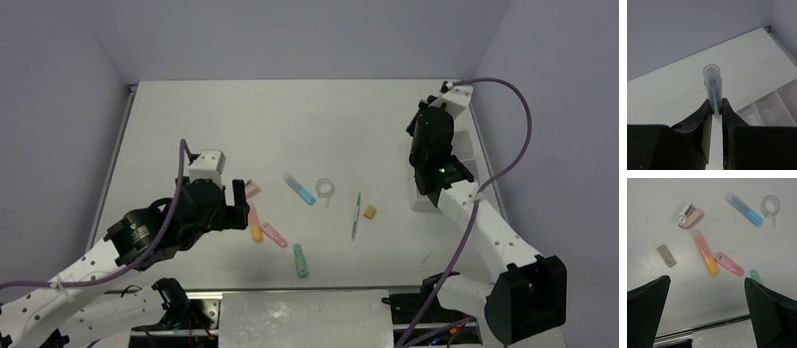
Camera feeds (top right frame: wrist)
Prompt: From the camera's viewpoint, is the translucent blue marker seen at (713, 85) closer in than the white divided tray seen at (783, 106)?
Response: yes

Prompt: What distance separates point (713, 83) from the camera? Give it in cm.
Response: 11.4

Prompt: Which has more distance from the camera: point (646, 110) or point (757, 94)?
Response: point (646, 110)

Prompt: Between point (742, 107) and point (645, 108), which is at greater depth?
Response: point (645, 108)

Prompt: Estimate the real-world distance between the translucent blue marker seen at (713, 85) and the white divided tray seen at (783, 106). Give it in cm.
Response: 20.9

Prompt: Distance of point (646, 110) relative to point (645, 108)? Give it in cm.
Response: 1.0

